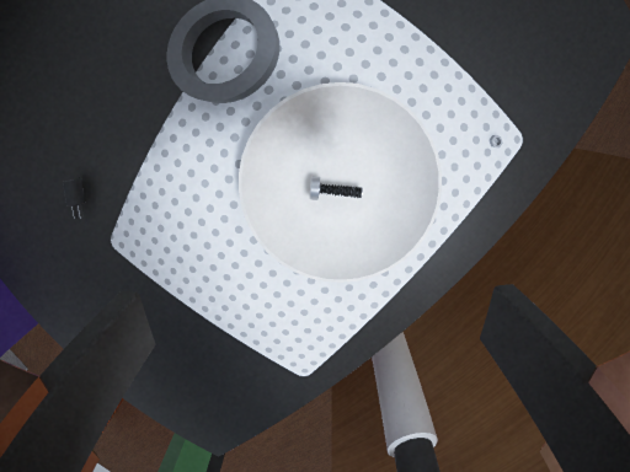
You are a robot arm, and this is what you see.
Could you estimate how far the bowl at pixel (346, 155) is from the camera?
~11.1 inches

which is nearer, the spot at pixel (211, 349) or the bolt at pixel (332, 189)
the bolt at pixel (332, 189)

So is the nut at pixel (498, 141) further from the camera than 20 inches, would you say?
no

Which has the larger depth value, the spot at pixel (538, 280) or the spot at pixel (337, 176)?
the spot at pixel (538, 280)

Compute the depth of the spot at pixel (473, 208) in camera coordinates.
~11.8 inches

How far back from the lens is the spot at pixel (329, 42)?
~9.8 inches

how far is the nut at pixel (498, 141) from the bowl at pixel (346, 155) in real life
~6.6 inches

